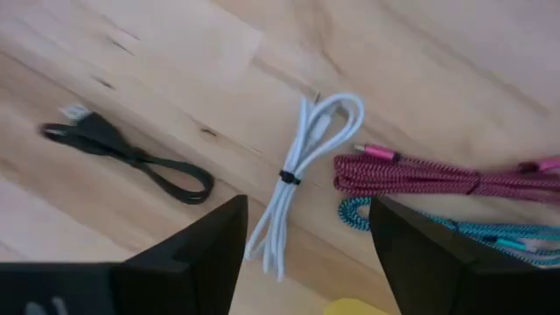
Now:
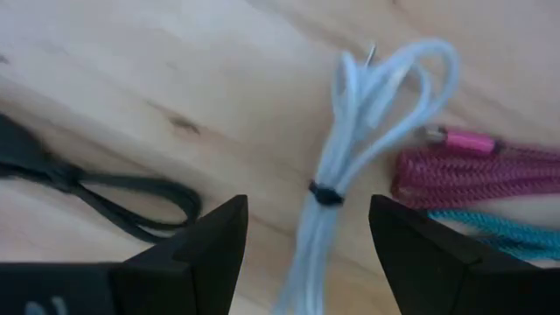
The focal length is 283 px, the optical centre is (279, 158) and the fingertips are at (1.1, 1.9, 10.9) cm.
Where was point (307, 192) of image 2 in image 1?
[278, 176]
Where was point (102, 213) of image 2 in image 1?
[154, 182]
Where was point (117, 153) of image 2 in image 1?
[166, 146]
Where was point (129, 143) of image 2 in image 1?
[174, 140]
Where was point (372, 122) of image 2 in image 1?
[317, 136]
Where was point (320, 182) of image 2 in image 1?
[285, 170]
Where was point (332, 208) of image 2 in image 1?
[292, 185]
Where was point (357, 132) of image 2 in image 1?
[308, 142]
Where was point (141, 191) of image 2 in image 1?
[178, 170]
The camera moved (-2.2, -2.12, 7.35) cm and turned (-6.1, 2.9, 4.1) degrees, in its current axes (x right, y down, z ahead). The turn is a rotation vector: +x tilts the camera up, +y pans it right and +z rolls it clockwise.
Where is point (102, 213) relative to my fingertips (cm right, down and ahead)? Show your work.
Match in image 1: (154, 182)
Lens distortion: small
With the camera's turn undone = (154, 182) rotated by (6.1, -2.9, -4.1) degrees = (138, 162)
Parallax in y = 162 - 213 = -51 px
Pixels from centre = 162 - 158 = 4 px
Depth = (focal length × move down - pixels from centre × move ahead) / parallax = (283 × (-2.12) - 4 × 7.35) / (-51) = (-599.96 - 29.4) / (-51) = -629.36 / (-51) = 12.3 cm
Right of the camera = (x - centre x) × depth / focal length = (102 - 279) × 12.3 / 283 = -7.7 cm
Down from the camera = (y - centre y) × depth / focal length = (213 - 158) × 12.3 / 283 = 2.4 cm
Offset = (right, down, depth) - fingertips = (-7.7, 2.4, 12.3) - (1.1, 1.9, 10.9) = (-8.8, 0.5, 1.4) cm
If I closed now, would that point be between the fingertips? no
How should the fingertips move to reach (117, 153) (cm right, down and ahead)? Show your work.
Match in image 1: (166, 146)
Lens distortion: small
With the camera's turn undone = (166, 146) rotated by (6.1, -2.9, -4.1) degrees = (146, 124)
Parallax in x = 146 - 117 = 29 px
Pixels from centre = 146 - 279 = -133 px
Depth = (focal length × move right - pixels from centre × move ahead) / parallax = (283 × (-2.2) - (-133) × 7.35) / 29 = (-622.6 - (-977.55)) / 29 = 354.95 / 29 = 12.2 cm
Right of the camera = (x - centre x) × depth / focal length = (117 - 279) × 12.2 / 283 = -7.0 cm
Down from the camera = (y - centre y) × depth / focal length = (153 - 158) × 12.2 / 283 = -0.2 cm
Offset = (right, down, depth) - fingertips = (-7.0, -0.2, 12.2) - (1.1, 1.9, 10.9) = (-8.1, -2.1, 1.3) cm
If I closed now, would that point be between the fingertips? no
